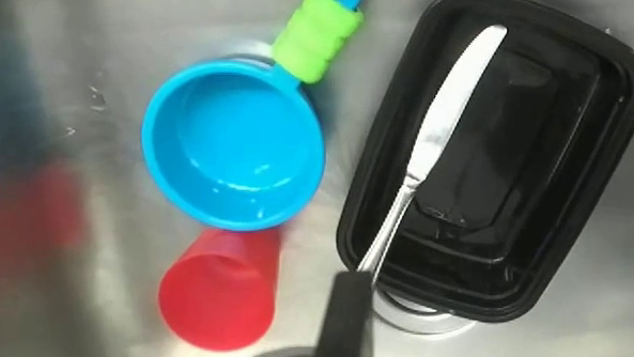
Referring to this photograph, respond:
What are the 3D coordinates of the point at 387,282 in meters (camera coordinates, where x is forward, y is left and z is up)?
(0.550, -0.050, -0.074)

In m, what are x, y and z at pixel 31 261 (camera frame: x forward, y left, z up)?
(0.580, 0.193, -0.058)

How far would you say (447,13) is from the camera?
1.596ft

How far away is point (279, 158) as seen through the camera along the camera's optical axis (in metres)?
0.562

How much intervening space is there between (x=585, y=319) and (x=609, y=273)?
0.145 ft

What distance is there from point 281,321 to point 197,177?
5.62 inches

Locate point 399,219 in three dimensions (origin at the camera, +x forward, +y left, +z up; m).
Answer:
(0.545, -0.058, -0.029)

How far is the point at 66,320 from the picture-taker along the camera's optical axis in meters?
0.619

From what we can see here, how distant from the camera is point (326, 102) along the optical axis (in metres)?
0.548

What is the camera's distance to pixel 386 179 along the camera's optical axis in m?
0.546

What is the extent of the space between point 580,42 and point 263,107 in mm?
215

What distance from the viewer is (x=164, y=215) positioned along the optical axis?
0.602 meters

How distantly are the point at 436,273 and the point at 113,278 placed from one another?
0.249m

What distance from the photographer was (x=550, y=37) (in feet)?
1.590

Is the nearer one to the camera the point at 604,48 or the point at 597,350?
the point at 604,48

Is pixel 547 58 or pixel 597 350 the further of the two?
pixel 597 350

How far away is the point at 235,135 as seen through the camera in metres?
0.560

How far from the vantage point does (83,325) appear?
0.634 meters

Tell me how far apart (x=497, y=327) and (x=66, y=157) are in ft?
1.110

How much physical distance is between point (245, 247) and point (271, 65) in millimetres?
130
